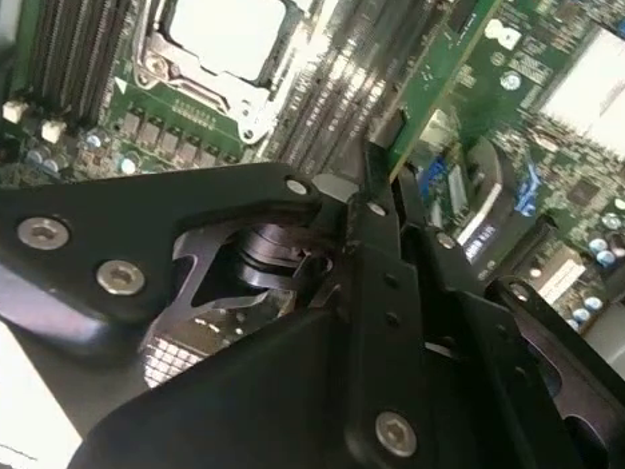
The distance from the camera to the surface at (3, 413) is 80 millimeters.
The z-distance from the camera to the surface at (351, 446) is 63 millimeters.
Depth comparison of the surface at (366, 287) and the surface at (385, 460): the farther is the surface at (366, 287).
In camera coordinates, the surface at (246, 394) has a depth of 71 millimeters.
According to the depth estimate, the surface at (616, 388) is 100 millimeters from the camera.
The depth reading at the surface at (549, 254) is 265 millimeters.
